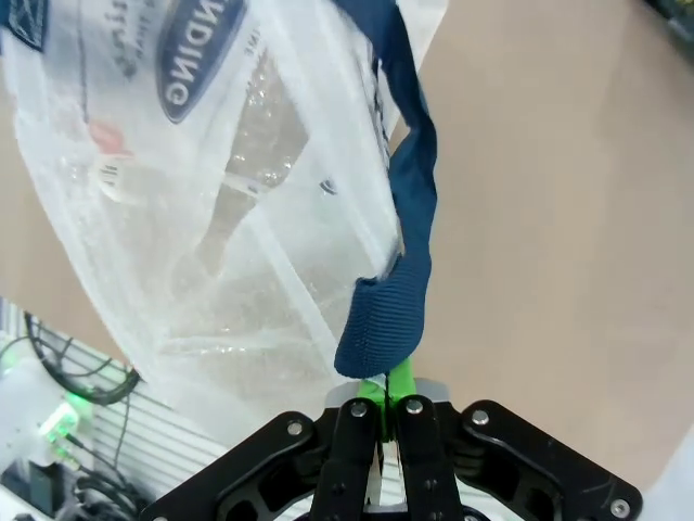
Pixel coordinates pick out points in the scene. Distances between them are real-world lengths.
**dist point x=502, y=341 to point x=553, y=330?**
49 mm

**At what distance from the camera does point x=553, y=330 appear?**
308 mm

**How far is point x=676, y=427 from me, looking through this camera?**
340 mm

**Distance, point x=676, y=427 to point x=640, y=437?**
66 mm

**How much distance separates the camera from point x=613, y=353?**
315 mm

**Find the distance between point x=614, y=428 and point x=613, y=353.**
97 mm

**I want to know how far point x=502, y=341 is from the camera.**
309 mm

